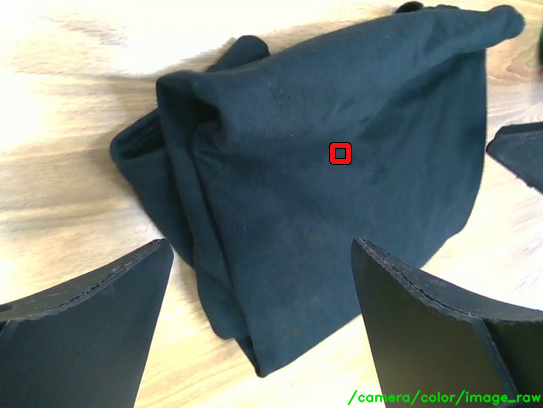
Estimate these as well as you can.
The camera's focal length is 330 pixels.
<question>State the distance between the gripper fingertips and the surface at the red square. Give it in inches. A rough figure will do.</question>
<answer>Estimated at 4 in.</answer>
